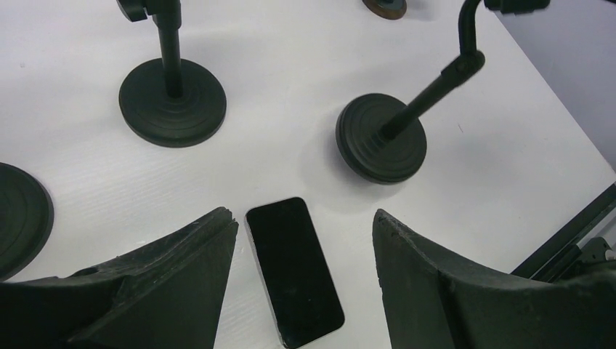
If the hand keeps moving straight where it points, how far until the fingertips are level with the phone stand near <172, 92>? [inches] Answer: 7.9 inches
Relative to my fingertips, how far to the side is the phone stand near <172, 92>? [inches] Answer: Left by 5.8 inches
